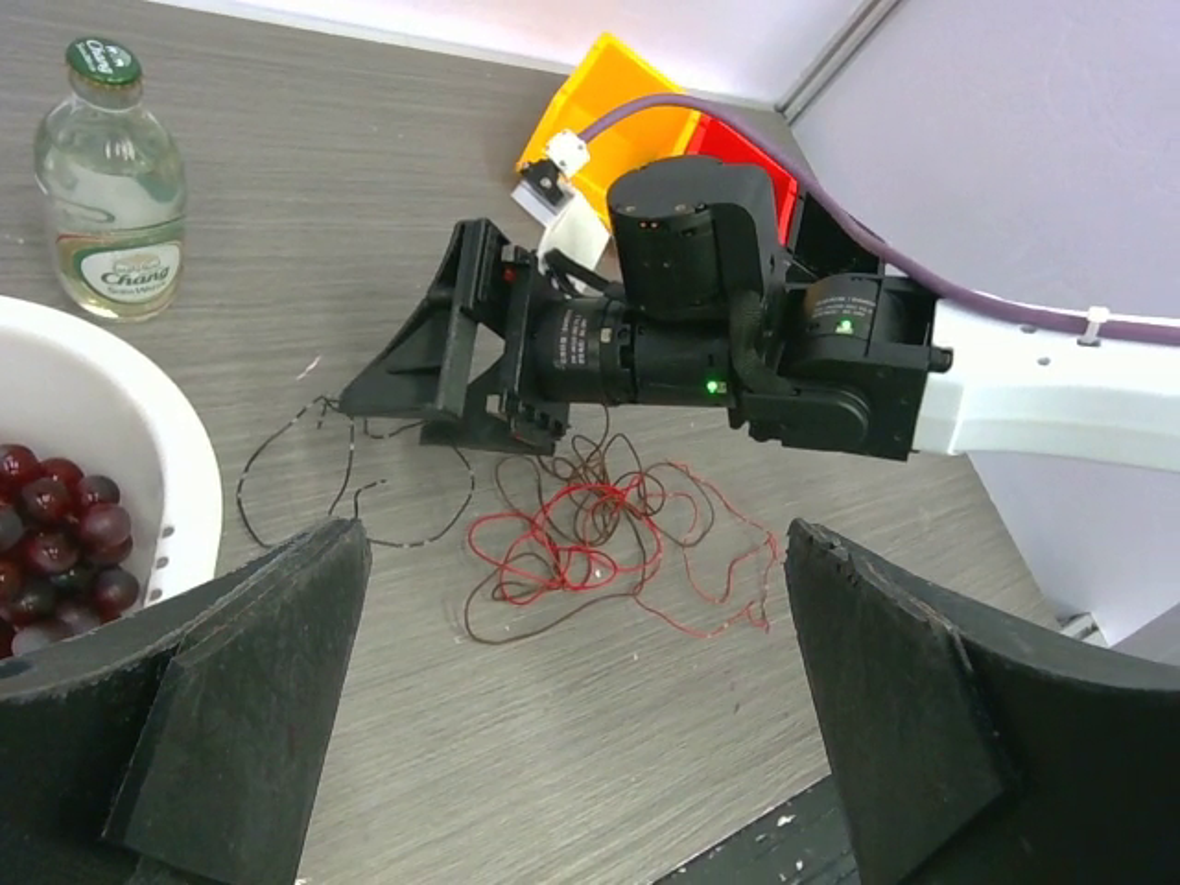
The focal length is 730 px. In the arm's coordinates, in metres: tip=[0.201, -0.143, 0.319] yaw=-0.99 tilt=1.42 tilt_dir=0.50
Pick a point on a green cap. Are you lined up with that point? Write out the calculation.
Green cap: pixel (100, 59)
Where the gripper would land, going straight down: (322, 735)
Offset right in the image ≈ -0.162 m
Offset up in the image ≈ 0.240 m
Image right, in the arm's axes = (cos(yaw), sin(yaw)) = (cos(-0.99), sin(-0.99)) = (0.549, -0.836)
Image up, in the arm's axes = (-sin(yaw), cos(yaw)) = (0.836, 0.549)
Move = offset right × image right + offset up × image up = -0.162 × (0.549, -0.836) + 0.240 × (0.836, 0.549) = (0.112, 0.267) m
New position = tip + move = (0.201, -0.143) + (0.112, 0.267) = (0.313, 0.124) m
Distance to move = √(0.112² + 0.267²) = 0.290 m
Lined up (within 0.02 m)? 0.290 ≥ 0.02, so no
